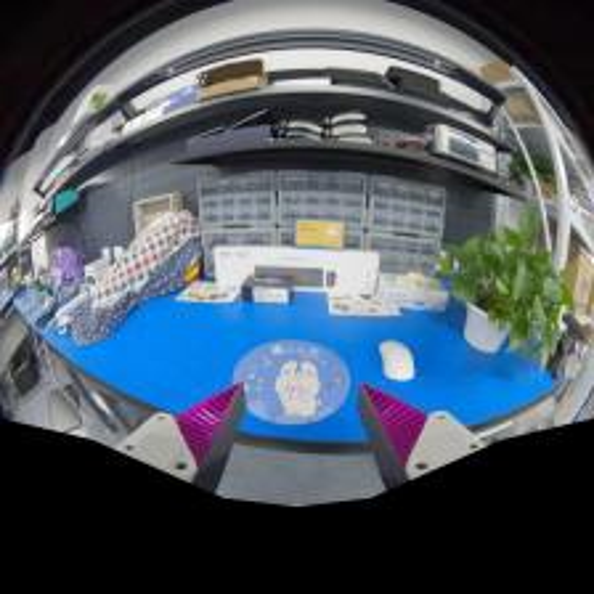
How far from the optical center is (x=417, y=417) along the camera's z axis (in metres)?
0.091

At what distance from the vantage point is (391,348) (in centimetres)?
43.0

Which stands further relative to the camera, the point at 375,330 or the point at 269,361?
the point at 375,330

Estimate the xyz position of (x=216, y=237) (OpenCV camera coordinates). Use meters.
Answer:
(-0.291, -0.211, 0.778)

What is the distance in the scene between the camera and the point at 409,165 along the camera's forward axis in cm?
66.3

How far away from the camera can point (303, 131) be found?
0.560 meters

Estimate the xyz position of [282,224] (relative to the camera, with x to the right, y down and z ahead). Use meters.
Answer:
(-0.049, -0.234, 0.730)

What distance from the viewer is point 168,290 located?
28.26 inches

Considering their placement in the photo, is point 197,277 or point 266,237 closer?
point 266,237

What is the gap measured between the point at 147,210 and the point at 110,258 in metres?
0.489

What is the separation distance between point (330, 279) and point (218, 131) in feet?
2.020

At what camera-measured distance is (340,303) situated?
0.670m

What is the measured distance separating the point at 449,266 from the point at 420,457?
1.803 feet

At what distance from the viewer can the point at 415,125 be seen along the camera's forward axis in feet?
2.029

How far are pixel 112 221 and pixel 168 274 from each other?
779 mm

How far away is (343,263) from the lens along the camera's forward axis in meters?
0.691

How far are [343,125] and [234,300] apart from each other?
0.633m

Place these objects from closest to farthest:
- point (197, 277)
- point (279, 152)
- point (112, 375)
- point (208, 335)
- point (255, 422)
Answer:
1. point (255, 422)
2. point (112, 375)
3. point (208, 335)
4. point (279, 152)
5. point (197, 277)

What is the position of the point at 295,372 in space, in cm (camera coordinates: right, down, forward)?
(-0.3, 14.0, 41.1)

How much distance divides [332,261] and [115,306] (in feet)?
2.318

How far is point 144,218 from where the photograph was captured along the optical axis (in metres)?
0.902

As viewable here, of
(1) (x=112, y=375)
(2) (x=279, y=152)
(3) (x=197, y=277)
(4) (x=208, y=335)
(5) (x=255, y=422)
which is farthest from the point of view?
(3) (x=197, y=277)

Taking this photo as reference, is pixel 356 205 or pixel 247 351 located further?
pixel 356 205
